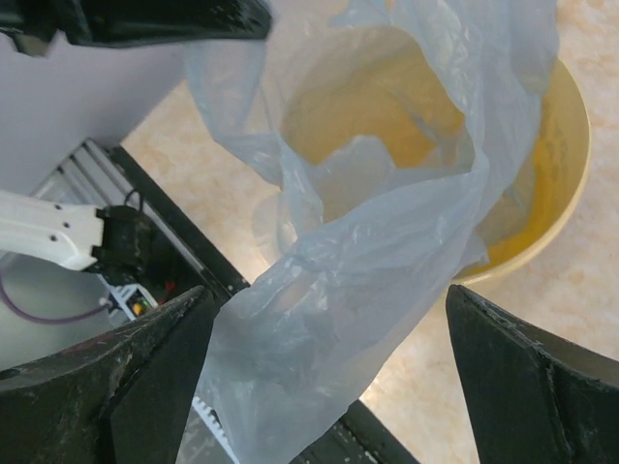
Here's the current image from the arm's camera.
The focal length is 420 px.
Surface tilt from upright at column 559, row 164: 2°
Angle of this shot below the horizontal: 64°
